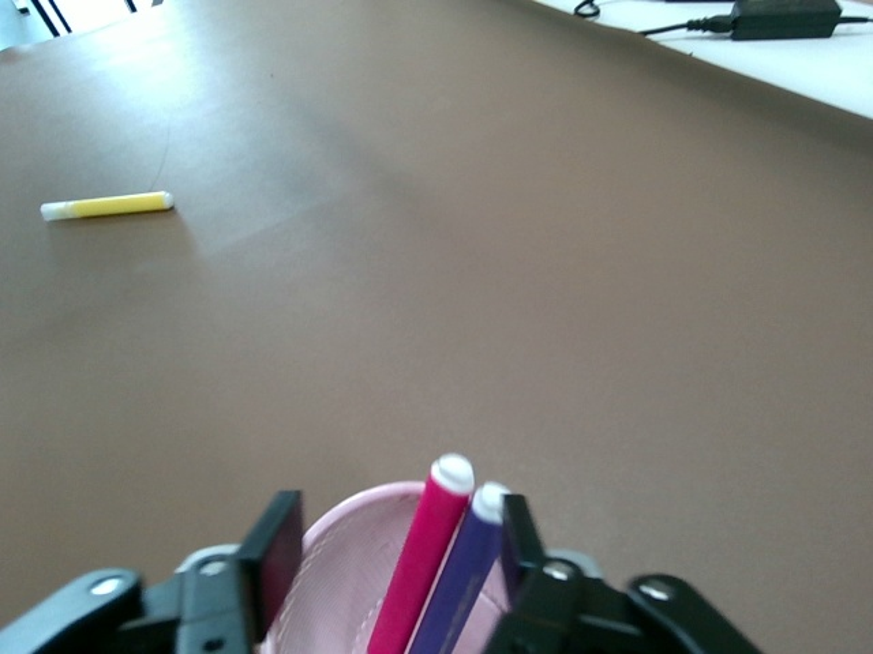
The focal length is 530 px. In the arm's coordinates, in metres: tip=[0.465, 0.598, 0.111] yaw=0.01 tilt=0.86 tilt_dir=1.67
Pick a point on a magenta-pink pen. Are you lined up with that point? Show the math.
Magenta-pink pen: pixel (419, 559)
Spot straight below the gripper: (411, 536)
Gap right in the picture ≈ 0.002 m
Gap up in the picture ≈ -0.005 m
Picture right, in the arm's axes = (cos(yaw), sin(yaw)) = (cos(0.01), sin(0.01)) = (1.000, 0.010)
Picture up, in the arm's axes = (-sin(yaw), cos(yaw)) = (-0.010, 1.000)
Move = gap right × picture right + gap up × picture up = 0.002 × (1.000, 0.010) + (-0.005) × (-0.010, 1.000) = (0.002, -0.005) m
Target = tip + move = (0.465, 0.598) + (0.002, -0.005) = (0.467, 0.593) m
Distance to move = √(0.002² + (-0.005)²) = 0.005 m
Lined up (within 0.02 m)? 0.005 < 0.02, so yes
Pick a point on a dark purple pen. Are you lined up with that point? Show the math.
Dark purple pen: pixel (459, 571)
Spot straight below the gripper: (411, 536)
Gap right in the picture ≈ 0.015 m
Gap up in the picture ≈ -0.010 m
Picture right, in the arm's axes = (cos(yaw), sin(yaw)) = (cos(0.01), sin(0.01)) = (1.000, 0.010)
Picture up, in the arm's axes = (-sin(yaw), cos(yaw)) = (-0.010, 1.000)
Move = gap right × picture right + gap up × picture up = 0.015 × (1.000, 0.010) + (-0.010) × (-0.010, 1.000) = (0.015, -0.010) m
Target = tip + move = (0.465, 0.598) + (0.015, -0.010) = (0.480, 0.588) m
Distance to move = √(0.015² + (-0.010)²) = 0.018 m
Lined up (within 0.02 m)? 0.018 < 0.02, so yes
